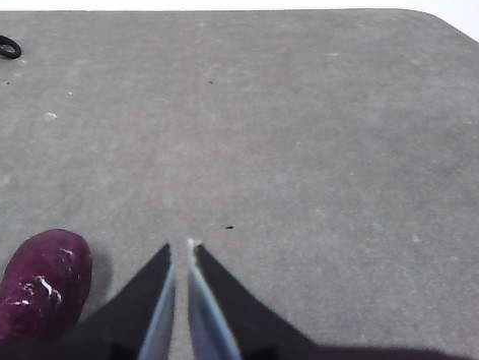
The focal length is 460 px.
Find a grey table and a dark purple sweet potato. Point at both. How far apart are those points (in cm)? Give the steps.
Grey table: pixel (280, 117), depth ~ 45.0 cm
Dark purple sweet potato: pixel (39, 283), depth ~ 22.1 cm
Difference across the image ~ 19.4 cm
Depth difference = 45.0 - 22.1 = 22.9 cm
Distance = sqrt(difference across the image**2 + depth difference**2) = sqrt(19.4**2 + 22.9**2) = 30.0 cm
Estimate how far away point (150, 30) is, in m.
0.674
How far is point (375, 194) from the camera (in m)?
0.348
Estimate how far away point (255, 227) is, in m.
0.318
